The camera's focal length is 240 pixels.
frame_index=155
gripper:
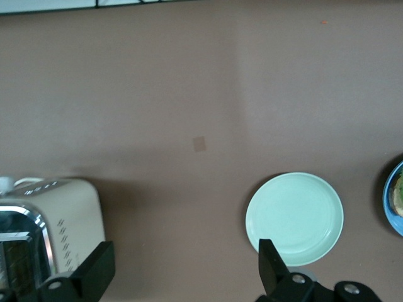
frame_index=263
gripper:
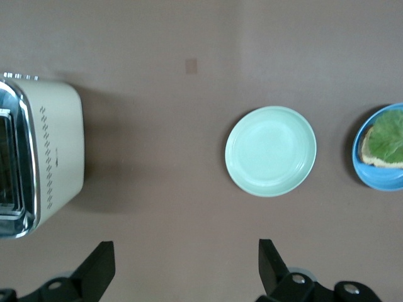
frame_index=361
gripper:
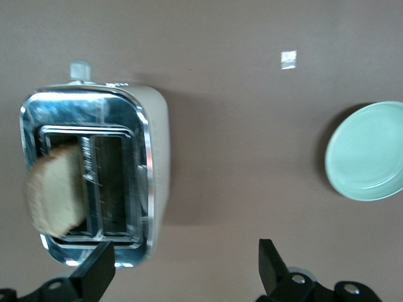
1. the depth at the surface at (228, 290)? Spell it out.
Fifty-eight centimetres
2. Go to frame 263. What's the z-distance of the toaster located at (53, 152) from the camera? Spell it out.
Thirty-nine centimetres
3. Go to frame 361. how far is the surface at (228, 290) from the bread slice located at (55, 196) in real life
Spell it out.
Forty-seven centimetres
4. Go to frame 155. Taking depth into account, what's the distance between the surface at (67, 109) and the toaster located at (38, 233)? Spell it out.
Twenty-seven centimetres
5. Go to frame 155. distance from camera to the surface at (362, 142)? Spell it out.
Fifty centimetres
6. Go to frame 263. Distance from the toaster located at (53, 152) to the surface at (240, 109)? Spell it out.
Thirty-six centimetres
